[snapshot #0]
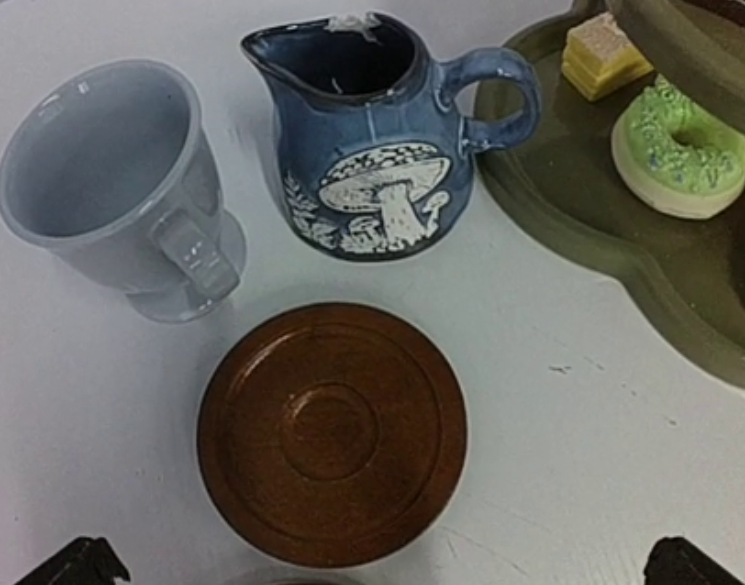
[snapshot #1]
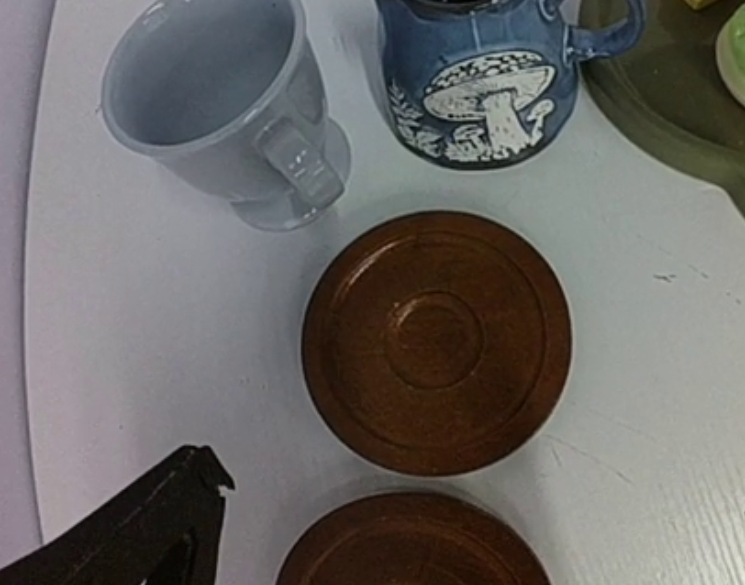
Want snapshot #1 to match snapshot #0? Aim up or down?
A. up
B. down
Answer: A
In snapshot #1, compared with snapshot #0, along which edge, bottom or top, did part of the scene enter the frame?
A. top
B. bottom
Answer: B
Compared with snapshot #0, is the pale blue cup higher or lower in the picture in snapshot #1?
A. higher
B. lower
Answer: A
